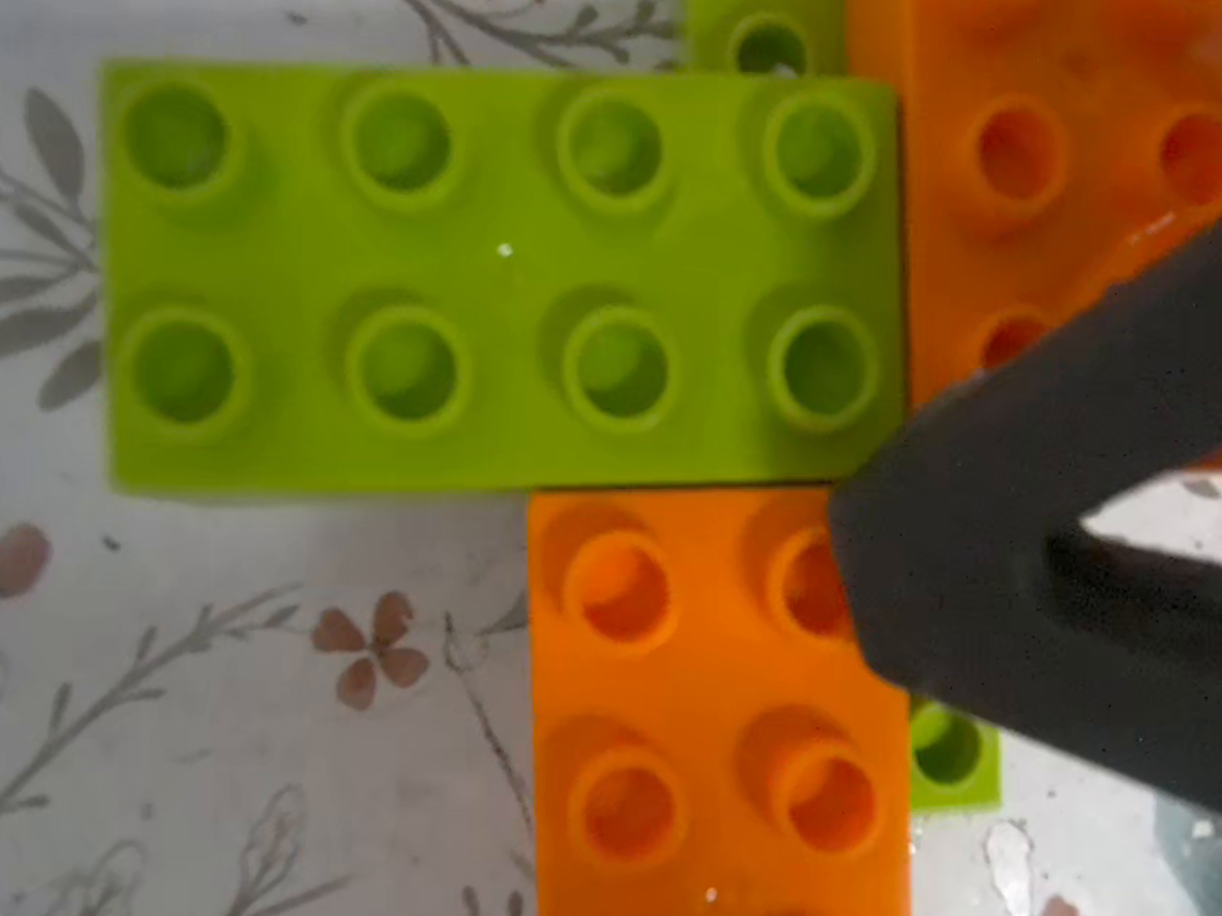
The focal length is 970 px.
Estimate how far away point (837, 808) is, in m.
0.084
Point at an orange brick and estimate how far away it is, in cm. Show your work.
Pixel: (719, 734)
Edges: (538, 899), (907, 891)
Apparent size = √((907 − 538)² + (899 − 891)²) = 369 px
Real size ≈ 3.1 cm
Distance from the camera = focal length × real size ÷ apparent size = 970 × 3.1 ÷ 369 = 8.1 cm
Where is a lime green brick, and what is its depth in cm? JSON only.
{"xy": [450, 277], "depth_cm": 8.1}
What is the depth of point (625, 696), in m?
0.081
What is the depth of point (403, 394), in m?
0.081
